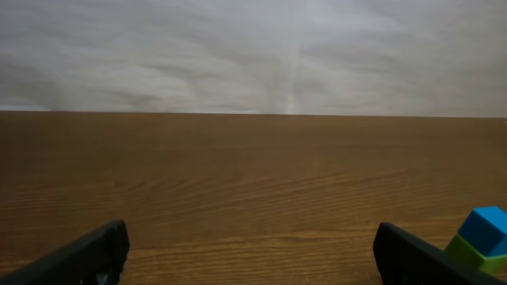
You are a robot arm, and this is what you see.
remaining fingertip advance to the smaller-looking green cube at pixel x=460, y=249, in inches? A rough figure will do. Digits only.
4

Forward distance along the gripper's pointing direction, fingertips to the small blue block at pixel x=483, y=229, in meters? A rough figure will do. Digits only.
0.10

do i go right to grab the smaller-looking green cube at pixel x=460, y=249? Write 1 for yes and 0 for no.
1

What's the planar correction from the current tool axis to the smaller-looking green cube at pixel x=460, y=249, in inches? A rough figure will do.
right: 7 and down: 4

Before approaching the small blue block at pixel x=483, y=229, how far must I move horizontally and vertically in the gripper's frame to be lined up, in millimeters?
right: 195 and down: 90

